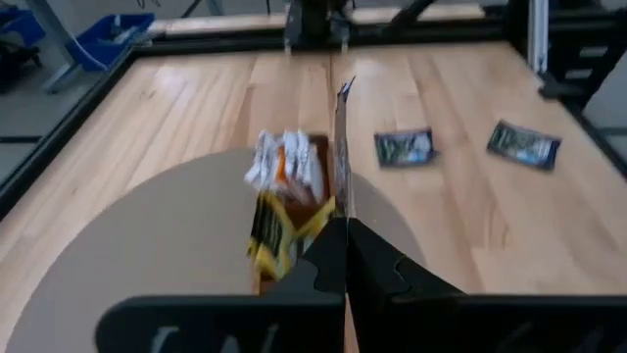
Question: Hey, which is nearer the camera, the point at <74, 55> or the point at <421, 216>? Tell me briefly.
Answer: The point at <421, 216> is in front.

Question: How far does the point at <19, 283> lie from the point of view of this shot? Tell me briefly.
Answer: Its depth is about 30.8cm.

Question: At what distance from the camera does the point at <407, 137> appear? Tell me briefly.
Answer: I'd estimate 41.5cm.

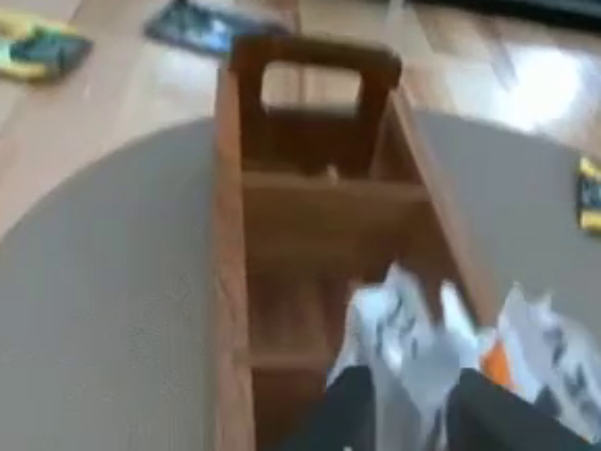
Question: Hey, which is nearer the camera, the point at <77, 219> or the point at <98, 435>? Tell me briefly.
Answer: The point at <98, 435> is in front.

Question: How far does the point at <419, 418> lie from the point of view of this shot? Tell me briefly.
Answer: Its depth is about 11.2cm.

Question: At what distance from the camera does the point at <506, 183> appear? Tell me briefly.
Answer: I'd estimate 34.6cm.

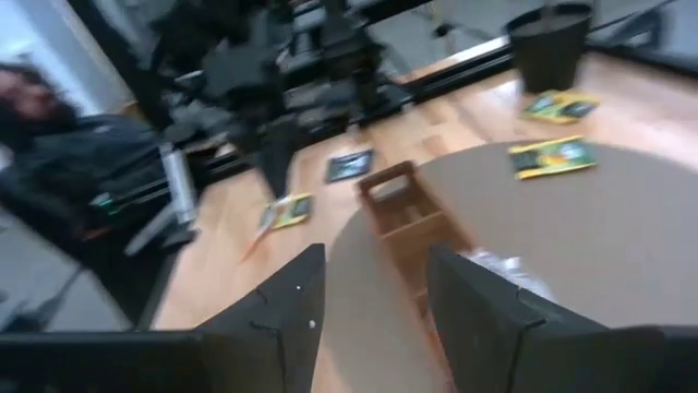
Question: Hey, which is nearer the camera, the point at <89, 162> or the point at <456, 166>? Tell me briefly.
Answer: The point at <456, 166> is in front.

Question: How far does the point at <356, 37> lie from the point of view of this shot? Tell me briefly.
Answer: Its depth is about 57.2cm.

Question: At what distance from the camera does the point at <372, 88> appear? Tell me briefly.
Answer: I'd estimate 63.4cm.

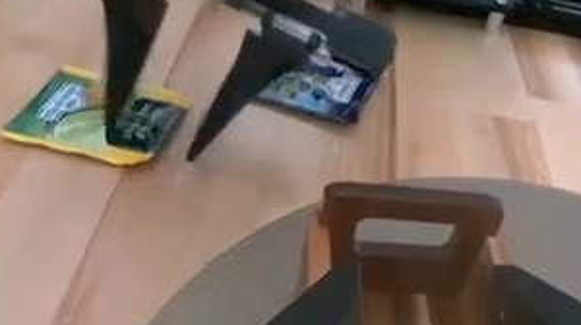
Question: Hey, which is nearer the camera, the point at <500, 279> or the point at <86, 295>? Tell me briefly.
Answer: The point at <500, 279> is in front.

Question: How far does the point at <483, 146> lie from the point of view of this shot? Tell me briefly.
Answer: Its depth is about 36.7cm.

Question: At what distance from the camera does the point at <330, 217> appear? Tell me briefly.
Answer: I'd estimate 23.8cm.

